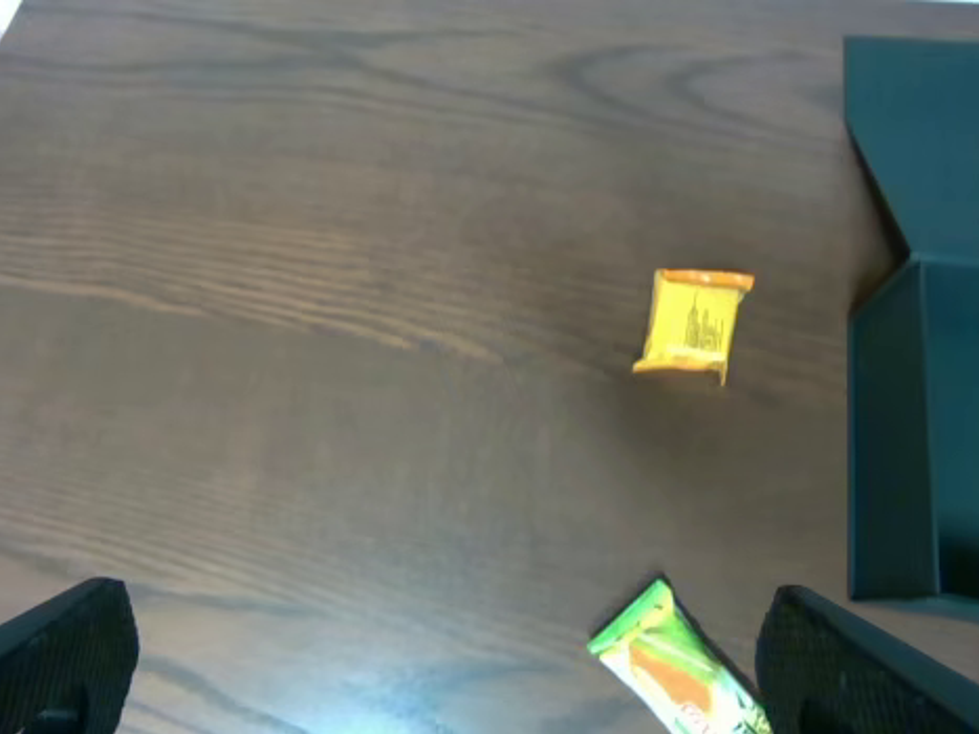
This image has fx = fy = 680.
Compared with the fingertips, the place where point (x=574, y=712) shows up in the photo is lower.
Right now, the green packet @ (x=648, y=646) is 324 millimeters from the gripper tips.
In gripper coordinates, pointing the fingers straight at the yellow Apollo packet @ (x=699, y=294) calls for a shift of 166 millimeters right and 72 millimeters down.
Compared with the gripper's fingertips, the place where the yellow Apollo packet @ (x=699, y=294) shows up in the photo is higher.
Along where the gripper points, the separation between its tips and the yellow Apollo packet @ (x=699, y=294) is 346 millimeters.
